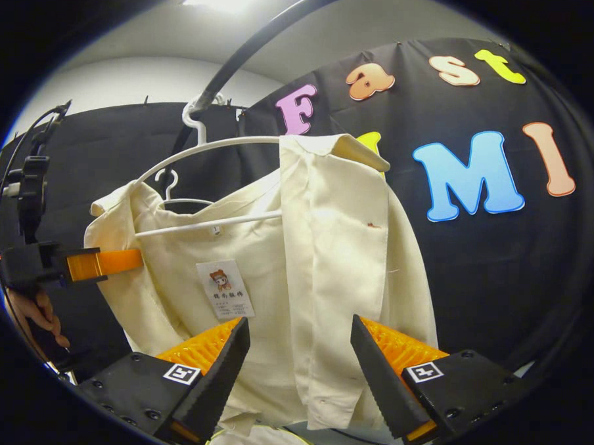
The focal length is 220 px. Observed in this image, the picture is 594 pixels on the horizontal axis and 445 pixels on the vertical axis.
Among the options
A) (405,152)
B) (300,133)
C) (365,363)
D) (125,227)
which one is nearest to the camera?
(365,363)

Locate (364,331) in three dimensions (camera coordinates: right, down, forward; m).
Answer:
(0.044, 0.080, 0.115)

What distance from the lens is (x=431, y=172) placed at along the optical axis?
568 millimetres

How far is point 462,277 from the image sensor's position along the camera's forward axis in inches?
20.10

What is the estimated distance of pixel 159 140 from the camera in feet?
2.71

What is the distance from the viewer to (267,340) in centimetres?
23.7

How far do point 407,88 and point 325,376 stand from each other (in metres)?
0.95

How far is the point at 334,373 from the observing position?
0.553ft

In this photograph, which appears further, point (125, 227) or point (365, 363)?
point (125, 227)

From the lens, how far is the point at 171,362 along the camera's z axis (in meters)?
0.06

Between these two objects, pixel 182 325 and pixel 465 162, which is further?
pixel 465 162

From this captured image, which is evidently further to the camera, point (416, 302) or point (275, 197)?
point (275, 197)

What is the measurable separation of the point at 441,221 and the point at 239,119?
130.5cm

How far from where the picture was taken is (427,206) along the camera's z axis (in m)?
0.59

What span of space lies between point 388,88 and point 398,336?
910 millimetres

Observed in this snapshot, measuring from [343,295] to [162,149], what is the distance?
1109 millimetres

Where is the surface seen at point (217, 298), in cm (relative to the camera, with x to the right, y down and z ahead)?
(-10.0, 10.6, 23.3)

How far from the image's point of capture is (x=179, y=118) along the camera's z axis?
880 mm

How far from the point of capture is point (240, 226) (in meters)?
0.23

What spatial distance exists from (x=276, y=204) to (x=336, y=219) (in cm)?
7.8

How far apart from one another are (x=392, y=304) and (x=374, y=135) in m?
0.72

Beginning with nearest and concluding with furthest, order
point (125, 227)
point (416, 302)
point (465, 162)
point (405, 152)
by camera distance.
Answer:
point (416, 302), point (125, 227), point (465, 162), point (405, 152)

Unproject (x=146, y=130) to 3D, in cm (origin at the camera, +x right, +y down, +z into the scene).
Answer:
(-77.2, -54.4, 76.7)
